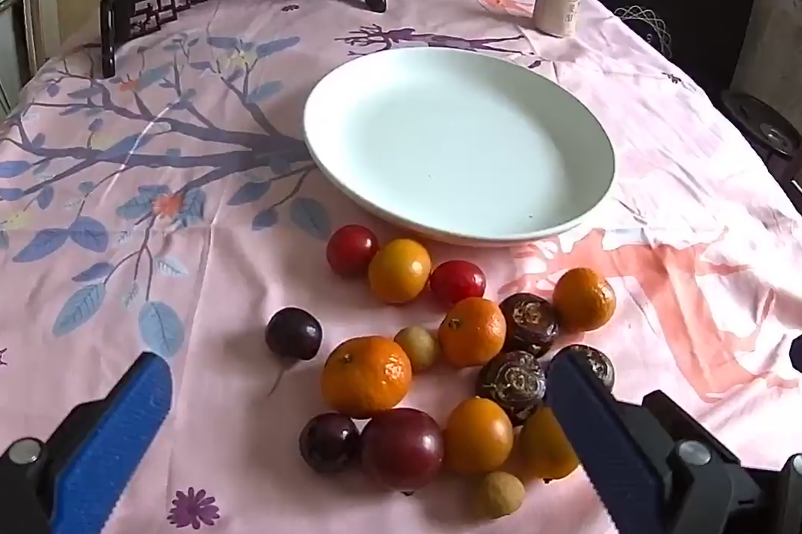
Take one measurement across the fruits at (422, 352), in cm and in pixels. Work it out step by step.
True size ≈ 2.5 cm
Opposite edges: (408, 327), (431, 367)
Size in the image = √((431 − 408)² + (367 − 327)²) = 46 px
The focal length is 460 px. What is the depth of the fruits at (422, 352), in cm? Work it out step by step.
Depth = focal length × true size ÷ size in the image = 460 × 2.5 ÷ 46 = 25.0 cm
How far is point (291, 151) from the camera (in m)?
0.372
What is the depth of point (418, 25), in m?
0.564
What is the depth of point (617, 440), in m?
0.074
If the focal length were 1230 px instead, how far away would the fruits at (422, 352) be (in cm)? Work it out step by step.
Depth = focal length × true size ÷ size in the image = 1230 × 2.5 ÷ 46 = 66.8 cm
